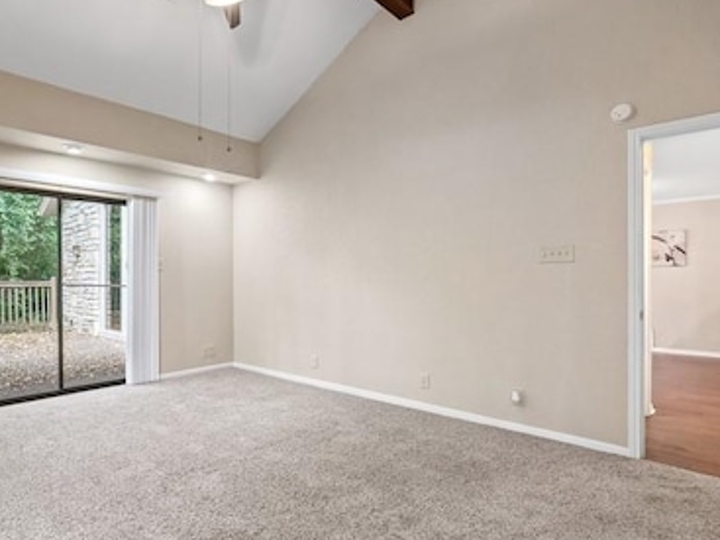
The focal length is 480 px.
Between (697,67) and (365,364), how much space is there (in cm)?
328

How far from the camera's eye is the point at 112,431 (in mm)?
3418

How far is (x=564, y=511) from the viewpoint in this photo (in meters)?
2.64

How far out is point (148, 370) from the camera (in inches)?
198

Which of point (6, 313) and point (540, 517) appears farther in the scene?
point (6, 313)

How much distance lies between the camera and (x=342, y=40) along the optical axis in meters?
4.96

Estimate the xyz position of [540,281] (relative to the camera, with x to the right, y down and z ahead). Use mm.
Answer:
(1296, 98, 3896)

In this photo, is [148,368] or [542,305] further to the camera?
[148,368]

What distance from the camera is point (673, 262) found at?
8928 millimetres

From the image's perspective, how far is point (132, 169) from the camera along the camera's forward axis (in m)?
4.98

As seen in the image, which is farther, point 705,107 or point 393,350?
point 393,350

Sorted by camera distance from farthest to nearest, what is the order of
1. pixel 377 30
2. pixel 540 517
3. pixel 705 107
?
1. pixel 377 30
2. pixel 705 107
3. pixel 540 517

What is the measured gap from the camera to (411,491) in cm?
273

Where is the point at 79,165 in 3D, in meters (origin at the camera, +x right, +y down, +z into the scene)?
(-2.88, -1.06, 4.47)

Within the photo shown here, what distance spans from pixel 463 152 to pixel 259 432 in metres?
2.84

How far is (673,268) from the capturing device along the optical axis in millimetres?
8934

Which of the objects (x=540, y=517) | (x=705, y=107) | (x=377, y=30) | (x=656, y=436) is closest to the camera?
(x=540, y=517)

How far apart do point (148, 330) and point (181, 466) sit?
2.60 metres

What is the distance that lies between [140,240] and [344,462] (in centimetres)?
347

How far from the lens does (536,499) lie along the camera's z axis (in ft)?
9.04

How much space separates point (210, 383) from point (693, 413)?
15.0ft

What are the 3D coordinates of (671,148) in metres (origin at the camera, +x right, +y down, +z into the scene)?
(3.44, -1.37, 6.22)

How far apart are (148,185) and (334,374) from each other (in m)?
2.96
